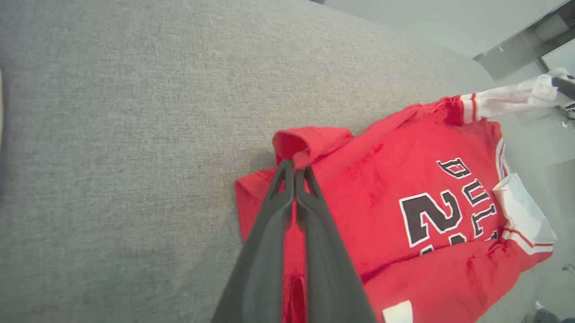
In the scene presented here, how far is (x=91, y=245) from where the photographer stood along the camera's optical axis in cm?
10.8

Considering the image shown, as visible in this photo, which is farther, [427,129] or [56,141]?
[427,129]

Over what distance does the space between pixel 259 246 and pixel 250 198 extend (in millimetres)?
82

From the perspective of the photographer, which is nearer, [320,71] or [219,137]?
[219,137]

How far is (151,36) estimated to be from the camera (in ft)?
0.54

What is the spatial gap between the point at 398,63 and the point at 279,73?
0.20 m

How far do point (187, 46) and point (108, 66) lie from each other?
0.189 ft

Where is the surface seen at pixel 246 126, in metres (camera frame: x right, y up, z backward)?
(-0.031, 0.021, -0.166)

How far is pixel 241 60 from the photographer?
0.19 m

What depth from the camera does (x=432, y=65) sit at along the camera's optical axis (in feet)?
1.19

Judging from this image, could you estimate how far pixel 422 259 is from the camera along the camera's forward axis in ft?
0.61

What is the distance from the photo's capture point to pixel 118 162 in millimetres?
125

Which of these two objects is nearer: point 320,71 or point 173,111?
point 173,111

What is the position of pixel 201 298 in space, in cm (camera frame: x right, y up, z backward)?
(-4.9, -8.2, -12.0)

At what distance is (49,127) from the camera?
4.61 inches

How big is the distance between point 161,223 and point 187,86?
3.79 inches

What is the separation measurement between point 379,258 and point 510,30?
129.7 cm

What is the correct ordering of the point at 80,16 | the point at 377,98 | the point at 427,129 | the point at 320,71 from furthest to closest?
the point at 427,129 > the point at 377,98 > the point at 320,71 > the point at 80,16

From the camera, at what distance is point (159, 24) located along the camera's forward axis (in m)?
0.17

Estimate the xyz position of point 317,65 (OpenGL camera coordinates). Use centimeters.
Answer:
(3.1, 9.3, -22.8)

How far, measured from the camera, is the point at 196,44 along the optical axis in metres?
0.18

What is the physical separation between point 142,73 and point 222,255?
134 millimetres

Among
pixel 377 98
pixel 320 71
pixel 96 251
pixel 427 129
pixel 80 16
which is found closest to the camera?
pixel 96 251
